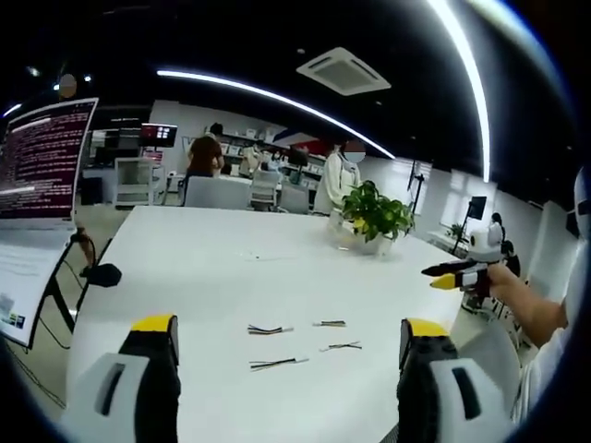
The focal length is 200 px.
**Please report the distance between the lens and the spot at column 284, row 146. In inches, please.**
232.2

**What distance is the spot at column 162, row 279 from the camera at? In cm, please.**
38.6

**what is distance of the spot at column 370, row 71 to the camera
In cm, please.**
163.8

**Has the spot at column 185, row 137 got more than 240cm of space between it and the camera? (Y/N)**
Y

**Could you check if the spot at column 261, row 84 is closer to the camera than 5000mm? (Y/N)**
Y

